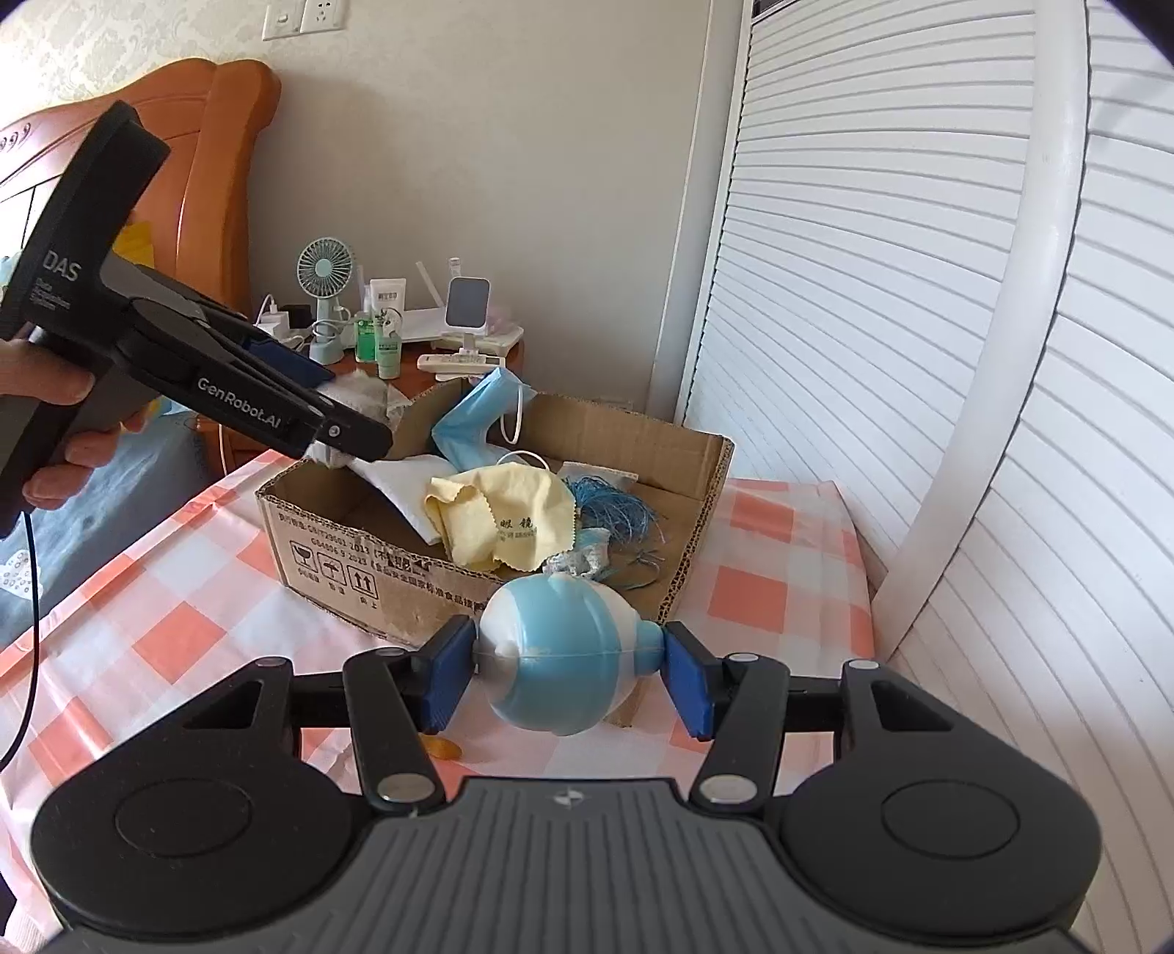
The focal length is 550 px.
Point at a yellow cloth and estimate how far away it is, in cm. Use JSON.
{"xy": [507, 521], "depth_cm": 37.2}
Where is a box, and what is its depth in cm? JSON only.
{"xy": [412, 579], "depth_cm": 26.8}
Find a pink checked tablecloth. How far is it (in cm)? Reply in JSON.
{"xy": [175, 630], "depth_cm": 28.5}
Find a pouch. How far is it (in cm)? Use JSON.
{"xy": [360, 388], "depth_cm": 24.9}
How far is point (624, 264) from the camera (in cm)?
95.9
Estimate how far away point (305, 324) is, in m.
0.871
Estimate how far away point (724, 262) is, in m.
0.851
